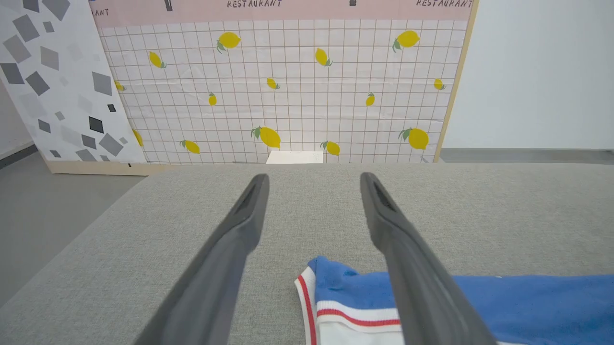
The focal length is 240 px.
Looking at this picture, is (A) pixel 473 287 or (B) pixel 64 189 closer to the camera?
(A) pixel 473 287

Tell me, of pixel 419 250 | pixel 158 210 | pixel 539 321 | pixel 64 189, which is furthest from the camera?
pixel 64 189

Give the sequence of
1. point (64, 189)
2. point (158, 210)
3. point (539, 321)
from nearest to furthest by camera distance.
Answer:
1. point (539, 321)
2. point (158, 210)
3. point (64, 189)

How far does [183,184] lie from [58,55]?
94.3 centimetres

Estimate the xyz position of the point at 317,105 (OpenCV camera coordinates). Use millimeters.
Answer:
(47, -221, 882)

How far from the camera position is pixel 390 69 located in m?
0.805

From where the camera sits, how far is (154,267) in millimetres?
254

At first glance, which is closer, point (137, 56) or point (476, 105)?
point (137, 56)

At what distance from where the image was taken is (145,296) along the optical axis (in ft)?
0.732

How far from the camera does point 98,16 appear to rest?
758 mm

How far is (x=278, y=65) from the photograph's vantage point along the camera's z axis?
0.819 metres

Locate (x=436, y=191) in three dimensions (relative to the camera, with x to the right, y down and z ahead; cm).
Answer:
(19.8, 4.3, 35.0)

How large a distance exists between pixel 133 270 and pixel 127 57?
88.7cm

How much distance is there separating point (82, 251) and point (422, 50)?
3.182ft

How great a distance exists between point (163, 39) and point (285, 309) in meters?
0.937

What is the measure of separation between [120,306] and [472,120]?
51.32 inches

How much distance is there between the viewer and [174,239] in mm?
290

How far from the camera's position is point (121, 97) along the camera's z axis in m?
0.906

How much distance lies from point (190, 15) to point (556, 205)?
1.014 m

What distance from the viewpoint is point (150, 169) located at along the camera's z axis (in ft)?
3.569

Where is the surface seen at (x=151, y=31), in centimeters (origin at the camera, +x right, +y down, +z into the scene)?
(-52.6, -45.2, 77.9)

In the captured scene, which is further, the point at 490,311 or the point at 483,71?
the point at 483,71

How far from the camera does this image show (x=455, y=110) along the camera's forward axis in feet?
3.376
